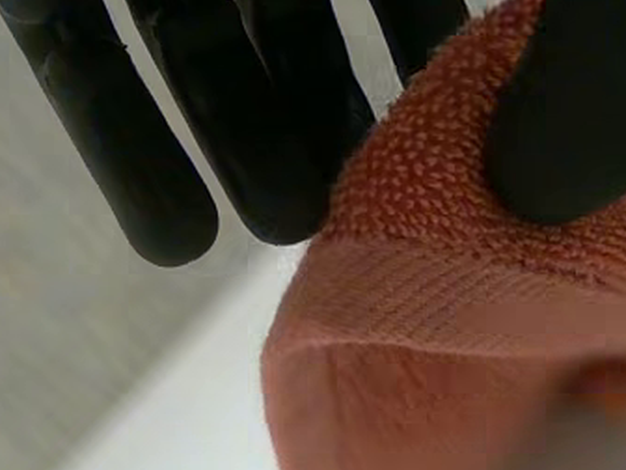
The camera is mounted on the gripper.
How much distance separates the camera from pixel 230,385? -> 526 millimetres.
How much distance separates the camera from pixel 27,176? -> 620 millimetres.
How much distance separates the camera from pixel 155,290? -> 666 millimetres.
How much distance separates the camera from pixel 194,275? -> 675 millimetres.
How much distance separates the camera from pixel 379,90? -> 707 millimetres.
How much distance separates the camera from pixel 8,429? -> 644 millimetres.
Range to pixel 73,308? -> 647 millimetres.
